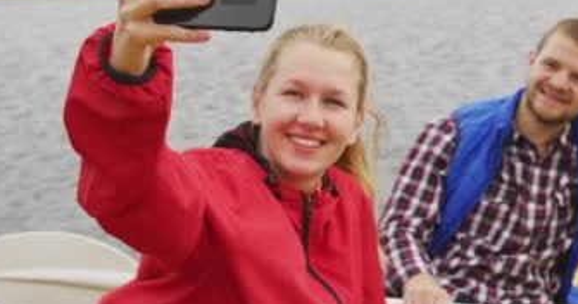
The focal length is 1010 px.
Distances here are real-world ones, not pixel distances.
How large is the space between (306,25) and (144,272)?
72 cm

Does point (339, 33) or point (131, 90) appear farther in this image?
point (339, 33)

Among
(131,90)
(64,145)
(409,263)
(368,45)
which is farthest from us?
(368,45)

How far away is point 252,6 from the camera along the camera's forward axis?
67.1 inches

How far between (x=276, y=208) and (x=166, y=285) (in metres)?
0.29

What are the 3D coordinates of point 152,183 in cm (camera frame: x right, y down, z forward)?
(-24, 6, 179)

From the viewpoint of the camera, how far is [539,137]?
11.3ft

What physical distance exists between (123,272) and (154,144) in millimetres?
1886

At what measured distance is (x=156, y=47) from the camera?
1719 mm

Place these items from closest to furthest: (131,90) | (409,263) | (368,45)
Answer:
(131,90) → (409,263) → (368,45)

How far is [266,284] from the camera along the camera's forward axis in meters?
2.09

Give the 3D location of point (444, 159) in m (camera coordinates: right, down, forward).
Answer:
(0.54, 0.03, 3.49)

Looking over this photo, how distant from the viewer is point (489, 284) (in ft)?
11.1

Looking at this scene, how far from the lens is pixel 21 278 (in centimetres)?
363

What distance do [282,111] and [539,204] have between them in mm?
1482

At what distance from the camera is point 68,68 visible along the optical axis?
641 inches

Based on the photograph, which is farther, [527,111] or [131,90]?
[527,111]

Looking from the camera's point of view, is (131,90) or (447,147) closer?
(131,90)

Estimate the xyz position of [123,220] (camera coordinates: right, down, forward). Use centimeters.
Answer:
(-29, 12, 180)

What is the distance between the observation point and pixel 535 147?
135 inches

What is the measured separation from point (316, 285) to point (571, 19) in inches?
65.8

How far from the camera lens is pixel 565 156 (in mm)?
3455

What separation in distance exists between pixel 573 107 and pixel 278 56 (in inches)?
55.7
